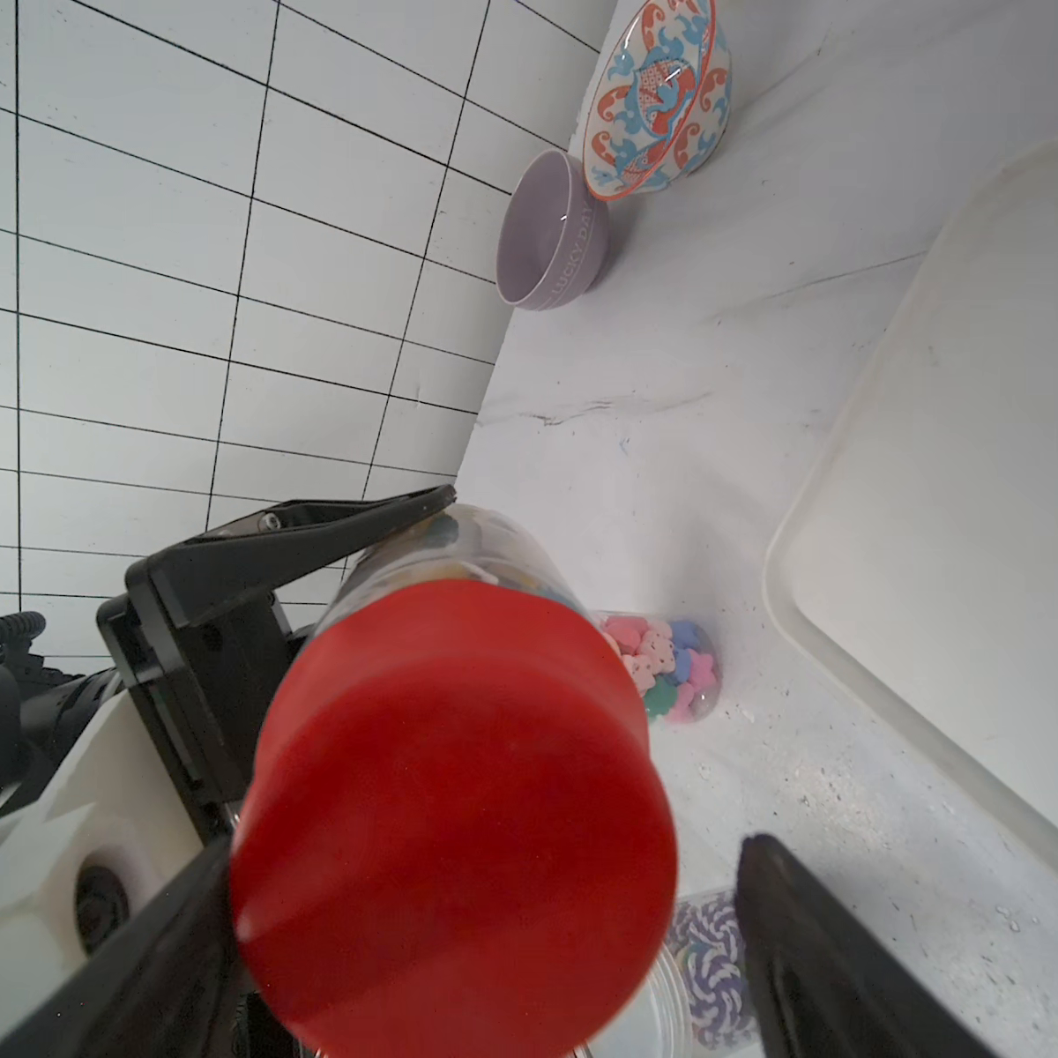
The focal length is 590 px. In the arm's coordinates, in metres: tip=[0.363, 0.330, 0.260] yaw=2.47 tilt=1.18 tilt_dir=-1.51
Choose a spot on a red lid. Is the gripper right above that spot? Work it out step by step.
Red lid: pixel (457, 853)
Spot straight below the gripper: (498, 867)
Gap right in the picture ≈ 0.013 m (measured in the arm's xy plane; from this camera angle, the point appears left of the landing spot)
Gap up in the picture ≈ 0.005 m
Picture right, in the arm's axes = (cos(yaw), sin(yaw)) = (cos(2.47), sin(2.47)) = (-0.783, 0.622)
Picture up, in the arm's axes = (-sin(yaw), cos(yaw)) = (-0.622, -0.783)
Move = gap right · picture right + gap up · picture up = 0.013 · (-0.783, 0.622) + 0.005 · (-0.622, -0.783) = (-0.013, 0.004) m
New position = tip + move = (0.363, 0.330) + (-0.013, 0.004) = (0.350, 0.334) m
Length of the move = √((-0.013)² + 0.004²) = 0.014 m
Lined up (within 0.02 m)? 0.014 < 0.02, so yes
